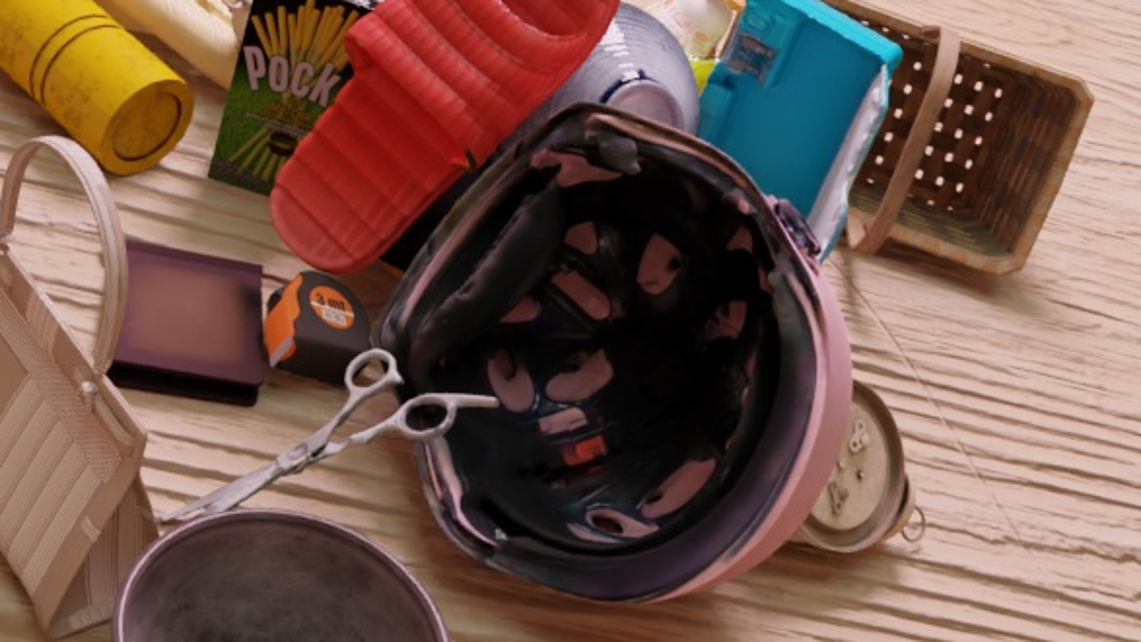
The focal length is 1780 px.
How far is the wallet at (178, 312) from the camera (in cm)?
97.6
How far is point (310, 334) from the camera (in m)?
0.956
